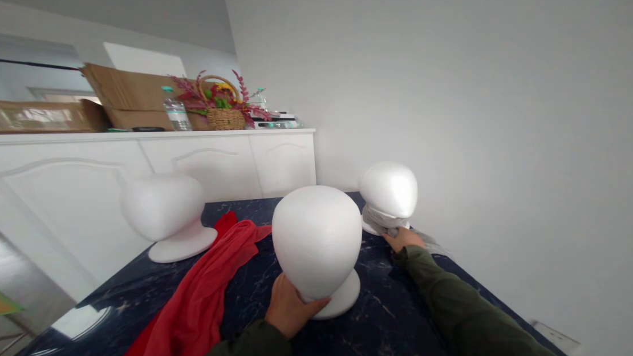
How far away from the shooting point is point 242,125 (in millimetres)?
865

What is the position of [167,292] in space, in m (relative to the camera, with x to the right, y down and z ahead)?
(-0.319, 0.326, 0.398)

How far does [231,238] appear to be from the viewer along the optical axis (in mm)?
512

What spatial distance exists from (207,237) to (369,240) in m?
0.485

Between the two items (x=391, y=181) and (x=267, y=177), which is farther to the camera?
(x=267, y=177)

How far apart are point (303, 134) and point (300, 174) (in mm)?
329

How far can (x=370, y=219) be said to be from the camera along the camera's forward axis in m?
0.550

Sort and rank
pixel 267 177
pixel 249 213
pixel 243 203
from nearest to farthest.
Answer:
1. pixel 249 213
2. pixel 243 203
3. pixel 267 177

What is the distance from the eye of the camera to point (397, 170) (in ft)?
1.558

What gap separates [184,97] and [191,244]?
2.530 ft

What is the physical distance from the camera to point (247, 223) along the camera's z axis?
589 mm

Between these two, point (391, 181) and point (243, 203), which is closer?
point (391, 181)

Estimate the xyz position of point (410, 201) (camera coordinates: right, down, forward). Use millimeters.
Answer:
(261, 87, 481)

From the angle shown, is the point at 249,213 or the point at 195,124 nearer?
the point at 249,213

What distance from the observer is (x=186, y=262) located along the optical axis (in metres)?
0.486

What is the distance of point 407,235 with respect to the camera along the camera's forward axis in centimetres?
45.3

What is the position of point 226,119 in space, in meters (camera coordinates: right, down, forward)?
(-0.385, -0.333, 0.796)

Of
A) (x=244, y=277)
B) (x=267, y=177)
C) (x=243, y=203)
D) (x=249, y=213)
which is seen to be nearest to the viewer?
(x=244, y=277)

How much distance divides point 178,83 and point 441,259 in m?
1.215

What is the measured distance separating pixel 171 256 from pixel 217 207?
1.195 feet

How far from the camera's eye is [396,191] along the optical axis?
0.473 metres

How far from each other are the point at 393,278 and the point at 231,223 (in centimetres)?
53.8

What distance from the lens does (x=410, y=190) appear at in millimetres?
480
